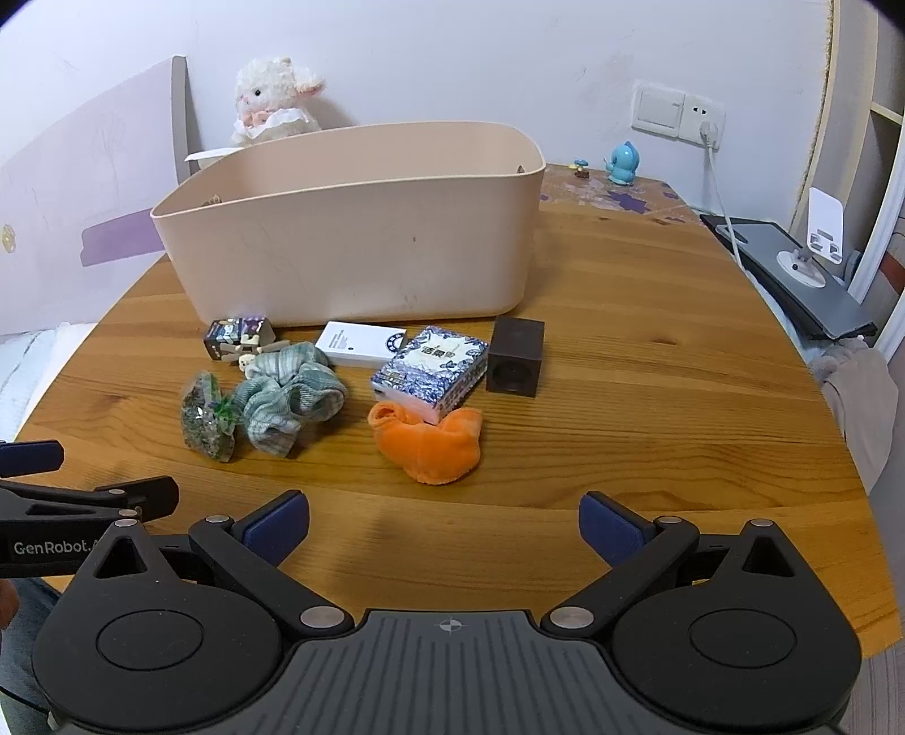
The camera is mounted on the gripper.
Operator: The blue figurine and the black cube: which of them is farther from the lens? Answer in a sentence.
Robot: That would be the blue figurine.
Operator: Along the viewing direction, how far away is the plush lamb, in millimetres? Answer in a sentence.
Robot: Its depth is about 461 mm.
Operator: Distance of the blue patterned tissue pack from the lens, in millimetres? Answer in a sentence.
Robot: It's about 239 mm away.
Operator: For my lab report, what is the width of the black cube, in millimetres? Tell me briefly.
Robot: Maybe 31 mm.
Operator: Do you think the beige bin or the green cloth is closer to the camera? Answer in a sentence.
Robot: That would be the green cloth.
